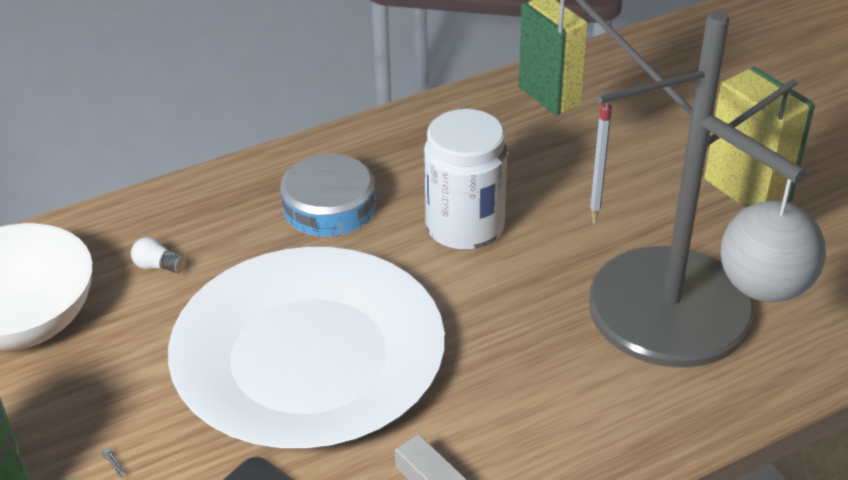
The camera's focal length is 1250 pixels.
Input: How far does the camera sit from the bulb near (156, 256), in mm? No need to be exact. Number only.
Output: 1076
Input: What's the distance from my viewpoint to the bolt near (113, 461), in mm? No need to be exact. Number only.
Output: 931
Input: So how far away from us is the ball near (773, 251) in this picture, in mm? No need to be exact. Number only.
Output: 876
